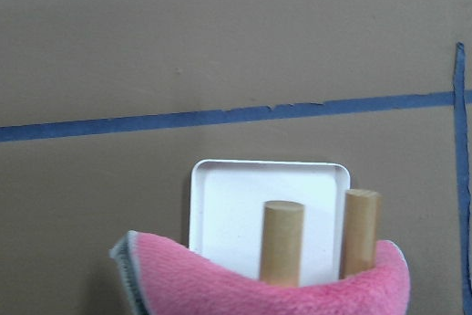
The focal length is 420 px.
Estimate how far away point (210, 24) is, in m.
0.284
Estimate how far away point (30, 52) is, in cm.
27.6
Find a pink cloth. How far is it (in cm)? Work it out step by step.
Position in the image: (209, 313)
Opposite edges: (137, 295), (406, 305)
Size in pixels = sqrt((406 - 137)^2 + (305 - 295)^2) = 269 px
Actual size: about 11.5 cm
Distance = focal length * actual size / size in pixels = 420 * 11.5 / 269 = 18.0 cm
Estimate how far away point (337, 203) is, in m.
0.296
